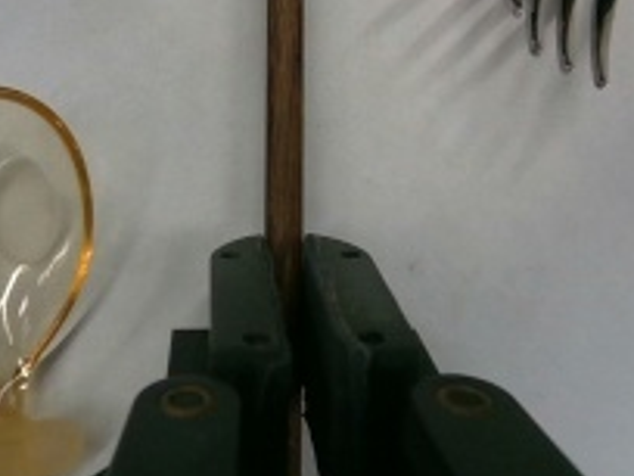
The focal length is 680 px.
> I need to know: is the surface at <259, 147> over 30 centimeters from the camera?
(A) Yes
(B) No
B
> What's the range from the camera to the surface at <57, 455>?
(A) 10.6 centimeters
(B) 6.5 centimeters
A
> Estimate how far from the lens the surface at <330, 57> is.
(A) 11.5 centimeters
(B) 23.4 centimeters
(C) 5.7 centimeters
A
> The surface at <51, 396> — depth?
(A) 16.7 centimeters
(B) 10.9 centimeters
B
